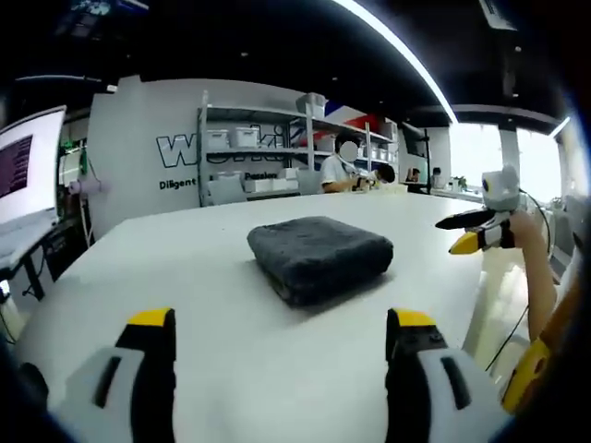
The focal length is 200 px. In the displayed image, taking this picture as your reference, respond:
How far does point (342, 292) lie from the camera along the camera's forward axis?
25.2 cm

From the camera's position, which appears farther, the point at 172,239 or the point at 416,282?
the point at 172,239

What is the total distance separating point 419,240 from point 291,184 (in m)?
2.285

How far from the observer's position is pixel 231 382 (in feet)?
0.385

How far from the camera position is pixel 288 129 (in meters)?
3.088

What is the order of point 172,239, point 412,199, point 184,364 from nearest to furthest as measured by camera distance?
1. point 184,364
2. point 172,239
3. point 412,199

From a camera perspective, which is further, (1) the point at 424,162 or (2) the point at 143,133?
(1) the point at 424,162

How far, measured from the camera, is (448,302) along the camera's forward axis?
18.4 cm

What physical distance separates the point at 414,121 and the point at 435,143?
0.911 metres

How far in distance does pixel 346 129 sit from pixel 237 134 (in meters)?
2.190

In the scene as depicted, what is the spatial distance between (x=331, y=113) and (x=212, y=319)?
4275 millimetres

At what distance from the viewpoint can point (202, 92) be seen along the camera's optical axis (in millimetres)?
2112

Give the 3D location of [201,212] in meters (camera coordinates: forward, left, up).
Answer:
(0.934, 0.462, 0.054)

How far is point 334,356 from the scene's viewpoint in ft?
0.481

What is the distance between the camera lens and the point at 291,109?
304.3 cm

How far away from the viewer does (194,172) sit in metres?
2.260

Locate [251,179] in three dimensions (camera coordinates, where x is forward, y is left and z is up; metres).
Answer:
(2.679, 0.557, 0.621)

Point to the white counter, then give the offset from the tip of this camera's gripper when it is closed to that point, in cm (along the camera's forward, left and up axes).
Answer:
(166, 278), offset (16.3, 22.1, -4.8)
